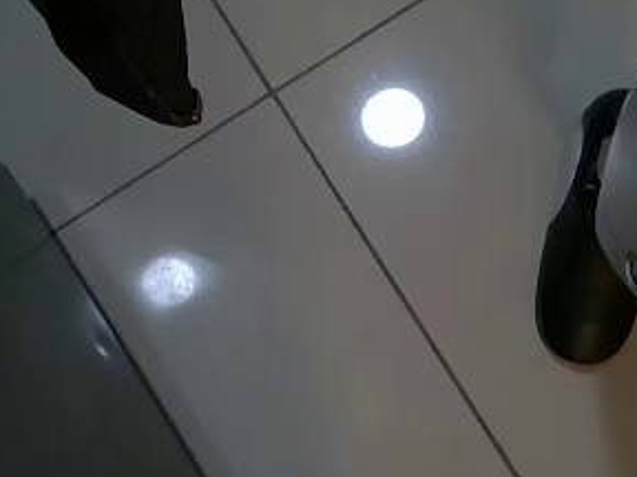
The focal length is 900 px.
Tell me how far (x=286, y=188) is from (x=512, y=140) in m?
0.168

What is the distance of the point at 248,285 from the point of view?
651 mm

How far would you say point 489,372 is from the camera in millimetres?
647

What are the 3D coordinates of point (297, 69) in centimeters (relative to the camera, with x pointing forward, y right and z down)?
(63.6, -1.4, -12.0)

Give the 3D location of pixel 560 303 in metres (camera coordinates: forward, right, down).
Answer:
(0.593, 0.162, 0.044)

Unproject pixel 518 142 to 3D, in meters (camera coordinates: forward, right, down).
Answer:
(0.646, 0.147, -0.070)

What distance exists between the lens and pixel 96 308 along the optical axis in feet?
2.109

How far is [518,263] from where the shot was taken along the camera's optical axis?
25.41 inches

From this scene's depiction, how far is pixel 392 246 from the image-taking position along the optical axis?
0.649 metres

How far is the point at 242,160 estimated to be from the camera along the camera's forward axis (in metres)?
0.644

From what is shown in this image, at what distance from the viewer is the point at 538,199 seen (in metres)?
0.646

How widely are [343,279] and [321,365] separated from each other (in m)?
0.064

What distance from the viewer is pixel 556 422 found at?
0.642m

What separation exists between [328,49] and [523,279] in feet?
0.710

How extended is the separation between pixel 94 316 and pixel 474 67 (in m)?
0.320

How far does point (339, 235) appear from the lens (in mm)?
648

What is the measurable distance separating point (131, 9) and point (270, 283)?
0.565 m

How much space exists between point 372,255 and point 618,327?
0.178 metres
